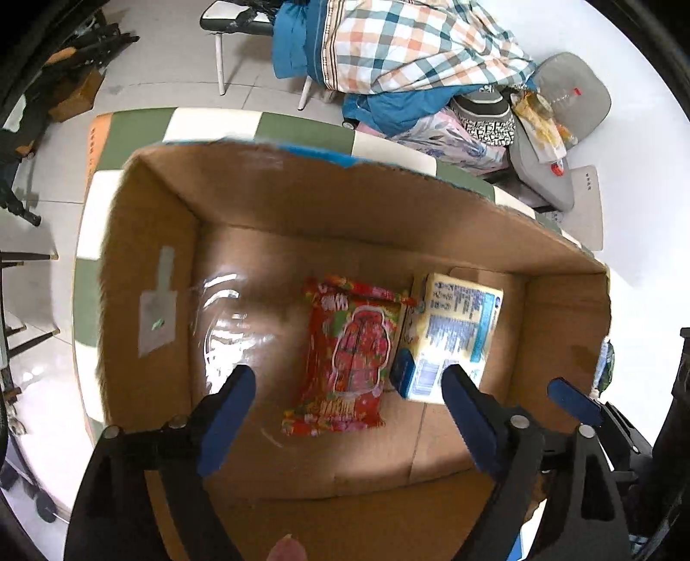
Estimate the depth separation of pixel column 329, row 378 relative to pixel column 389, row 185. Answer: 5.7 centimeters
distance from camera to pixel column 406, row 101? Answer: 54.8 centimeters
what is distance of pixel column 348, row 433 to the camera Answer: 20.0 centimeters
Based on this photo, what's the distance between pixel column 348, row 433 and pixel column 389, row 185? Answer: 19.1 centimeters
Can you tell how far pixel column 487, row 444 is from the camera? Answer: 6.3 centimeters
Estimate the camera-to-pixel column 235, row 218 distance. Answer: 14.5 centimeters
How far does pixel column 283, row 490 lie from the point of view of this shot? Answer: 18.5 centimeters
